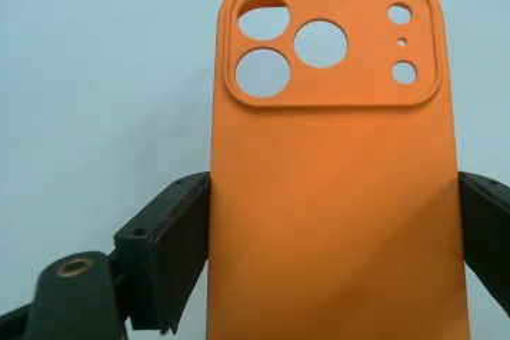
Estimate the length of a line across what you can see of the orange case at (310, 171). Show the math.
Real size: about 6.7 cm
Edges: (212, 171), (456, 171)
Size in pixels = 456 - 212 = 244 px
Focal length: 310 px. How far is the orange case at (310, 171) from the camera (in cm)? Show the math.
Distance = focal length * real size / size in pixels = 310 * 6.7 / 244 = 8.5 cm
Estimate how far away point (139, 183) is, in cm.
18.0
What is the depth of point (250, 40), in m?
0.09
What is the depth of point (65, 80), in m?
0.21
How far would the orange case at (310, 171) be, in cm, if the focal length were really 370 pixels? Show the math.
Distance = focal length * real size / size in pixels = 370 * 6.7 / 244 = 10.2 cm
